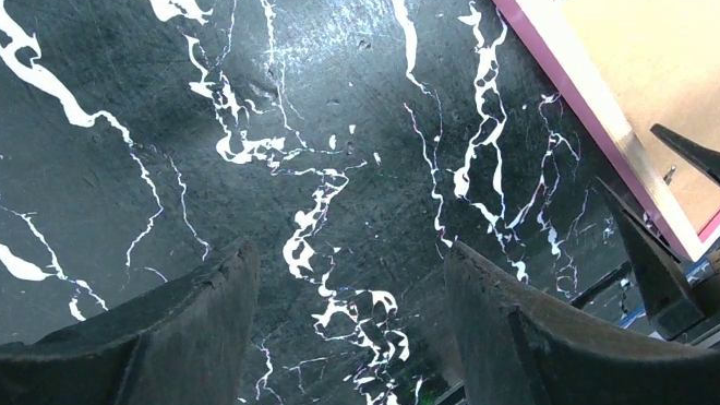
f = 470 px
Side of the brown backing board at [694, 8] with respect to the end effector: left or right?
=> Right
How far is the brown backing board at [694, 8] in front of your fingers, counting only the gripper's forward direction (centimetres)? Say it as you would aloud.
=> Nineteen centimetres
